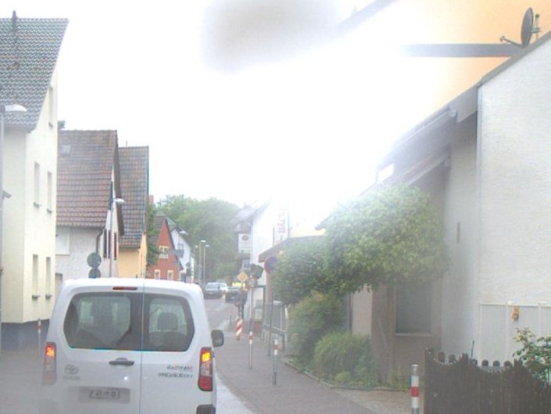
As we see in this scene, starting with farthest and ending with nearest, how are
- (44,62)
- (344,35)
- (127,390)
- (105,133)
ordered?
(105,133)
(44,62)
(344,35)
(127,390)

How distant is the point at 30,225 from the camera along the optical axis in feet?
125

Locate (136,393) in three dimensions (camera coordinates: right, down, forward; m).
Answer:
(-1.31, 1.67, 11.78)

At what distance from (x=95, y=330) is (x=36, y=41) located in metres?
32.9

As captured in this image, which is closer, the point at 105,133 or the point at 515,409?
the point at 515,409

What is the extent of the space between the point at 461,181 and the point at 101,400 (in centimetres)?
1580

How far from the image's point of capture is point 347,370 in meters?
26.6

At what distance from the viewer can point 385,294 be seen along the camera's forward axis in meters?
27.7

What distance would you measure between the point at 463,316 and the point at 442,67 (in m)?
14.4

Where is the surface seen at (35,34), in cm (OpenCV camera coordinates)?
(-841, -579, 4415)

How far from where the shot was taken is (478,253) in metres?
24.3

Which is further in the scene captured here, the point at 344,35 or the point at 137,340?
the point at 344,35

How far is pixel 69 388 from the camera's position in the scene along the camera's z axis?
1176 centimetres

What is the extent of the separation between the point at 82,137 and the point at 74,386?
54.8m

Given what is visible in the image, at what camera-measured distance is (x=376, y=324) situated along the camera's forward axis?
27.7 metres

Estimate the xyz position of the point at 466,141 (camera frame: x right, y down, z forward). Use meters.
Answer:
(3.83, -1.24, 26.21)

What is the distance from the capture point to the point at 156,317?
39.0 ft

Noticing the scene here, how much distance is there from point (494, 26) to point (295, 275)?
9.39 meters

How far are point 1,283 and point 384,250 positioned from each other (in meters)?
11.8

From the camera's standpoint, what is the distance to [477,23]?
3913 centimetres

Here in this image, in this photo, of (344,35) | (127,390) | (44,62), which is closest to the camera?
(127,390)

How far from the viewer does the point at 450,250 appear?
25374mm
